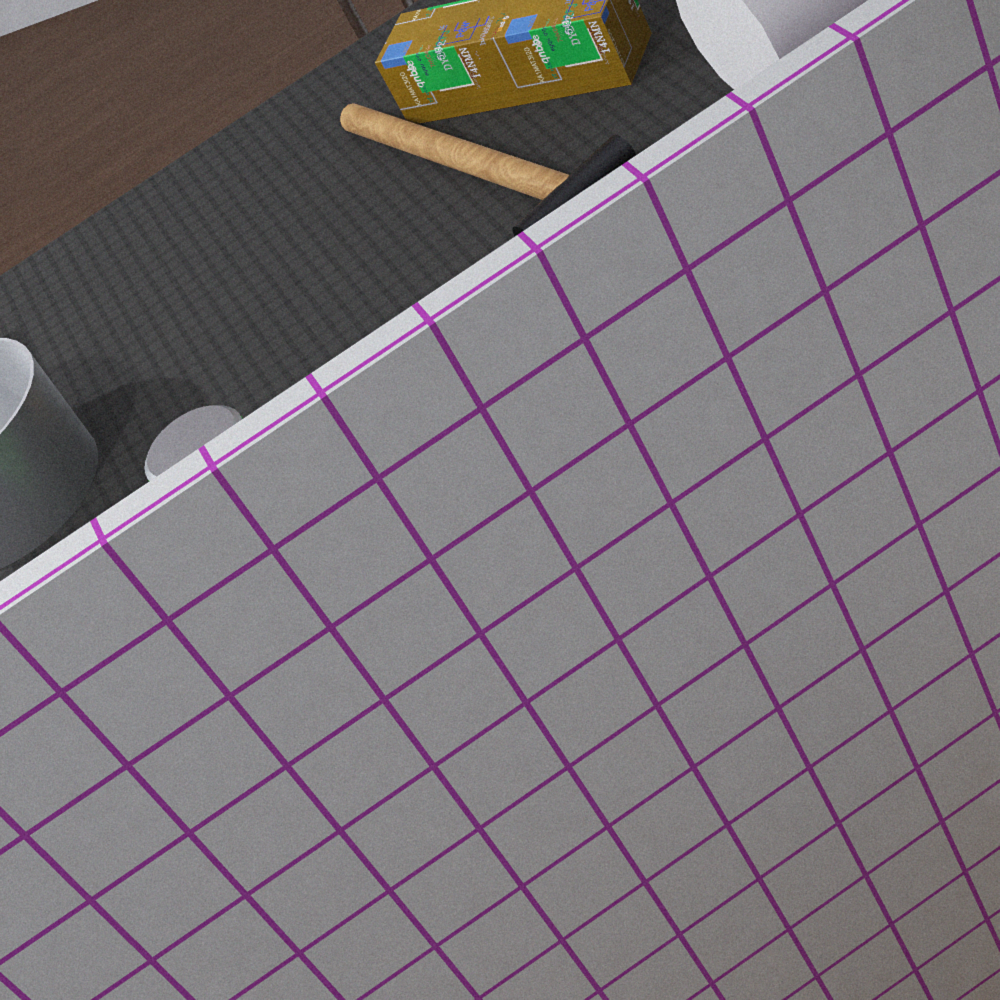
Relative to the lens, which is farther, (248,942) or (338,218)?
(338,218)

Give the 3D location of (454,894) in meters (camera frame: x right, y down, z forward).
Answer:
(-0.023, 0.199, 0.970)

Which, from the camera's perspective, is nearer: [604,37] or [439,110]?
[604,37]

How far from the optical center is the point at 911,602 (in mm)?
997

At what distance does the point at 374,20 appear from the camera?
3.749m

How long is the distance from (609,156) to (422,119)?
254 mm

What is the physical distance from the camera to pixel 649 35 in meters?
1.595

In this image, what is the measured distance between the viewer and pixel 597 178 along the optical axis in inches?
57.21

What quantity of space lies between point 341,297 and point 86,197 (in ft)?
7.747

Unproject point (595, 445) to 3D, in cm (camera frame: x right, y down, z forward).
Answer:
(4.3, -2.4, 86.0)

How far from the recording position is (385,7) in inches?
148.32

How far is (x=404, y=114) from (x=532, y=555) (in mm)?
859

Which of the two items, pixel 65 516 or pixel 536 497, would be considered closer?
pixel 536 497

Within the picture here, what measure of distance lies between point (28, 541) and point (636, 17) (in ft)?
2.112

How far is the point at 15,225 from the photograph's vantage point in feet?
12.427

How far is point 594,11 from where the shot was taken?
5.000 feet

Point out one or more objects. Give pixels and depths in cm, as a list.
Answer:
- box [509, 54]: 157.0 cm

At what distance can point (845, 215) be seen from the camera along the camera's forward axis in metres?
0.851
